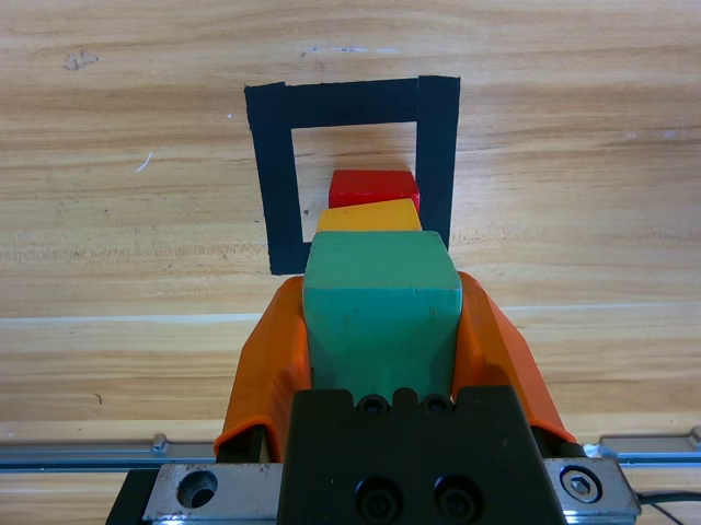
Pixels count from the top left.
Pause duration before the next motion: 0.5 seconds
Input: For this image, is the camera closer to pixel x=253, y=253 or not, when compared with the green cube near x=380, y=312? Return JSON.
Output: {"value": false}
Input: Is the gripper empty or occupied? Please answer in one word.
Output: Occupied
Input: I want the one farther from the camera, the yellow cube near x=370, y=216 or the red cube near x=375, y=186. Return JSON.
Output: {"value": "red cube"}
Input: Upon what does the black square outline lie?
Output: The black square outline lies on a wooden surface.
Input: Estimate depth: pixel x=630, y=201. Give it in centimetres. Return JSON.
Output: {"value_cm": 22.7}
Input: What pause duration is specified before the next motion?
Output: 0.5 seconds
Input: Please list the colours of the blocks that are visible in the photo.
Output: Green, yellow and red
